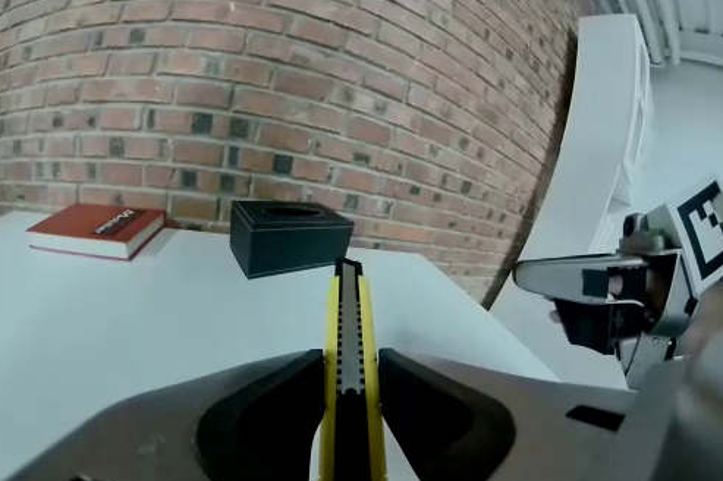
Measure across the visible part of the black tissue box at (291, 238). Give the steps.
Physical span ~ 13.3 cm
Edges: (291, 201), (291, 272)
Span in pixels = 272 - 201 = 71 px
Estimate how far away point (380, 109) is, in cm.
45.3
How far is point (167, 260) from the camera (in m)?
0.31
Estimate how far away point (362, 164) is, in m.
0.50
